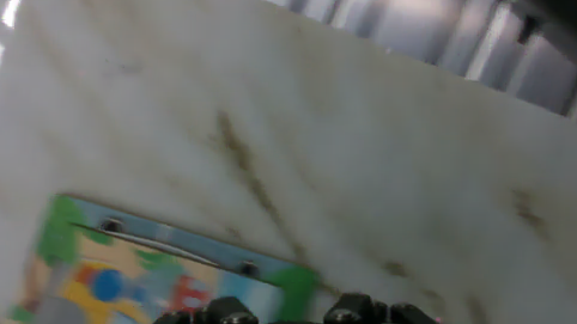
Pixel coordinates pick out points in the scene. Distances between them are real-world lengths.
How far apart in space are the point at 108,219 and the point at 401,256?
0.156 m

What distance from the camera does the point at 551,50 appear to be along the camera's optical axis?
0.284m

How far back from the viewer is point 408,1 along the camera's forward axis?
28.5 centimetres

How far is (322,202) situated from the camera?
0.288 m

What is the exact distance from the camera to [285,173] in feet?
0.944

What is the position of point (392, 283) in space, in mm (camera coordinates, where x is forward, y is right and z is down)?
(289, 55, 65)

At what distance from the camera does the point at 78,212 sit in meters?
0.286

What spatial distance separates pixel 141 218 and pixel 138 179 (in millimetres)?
20

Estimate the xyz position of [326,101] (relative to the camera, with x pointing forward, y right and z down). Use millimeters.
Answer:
(286, 20, -32)

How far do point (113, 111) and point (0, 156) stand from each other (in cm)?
6.3

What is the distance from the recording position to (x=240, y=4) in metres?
0.285

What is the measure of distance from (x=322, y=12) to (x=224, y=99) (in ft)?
0.230

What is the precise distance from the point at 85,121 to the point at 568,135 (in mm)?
256

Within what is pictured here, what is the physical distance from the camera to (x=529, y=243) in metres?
0.286

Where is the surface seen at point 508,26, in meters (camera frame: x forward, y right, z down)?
(0.284, 0.116, -0.072)

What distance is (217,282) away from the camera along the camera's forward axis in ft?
0.941

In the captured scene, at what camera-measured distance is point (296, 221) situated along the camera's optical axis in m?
0.288

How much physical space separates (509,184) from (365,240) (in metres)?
0.082
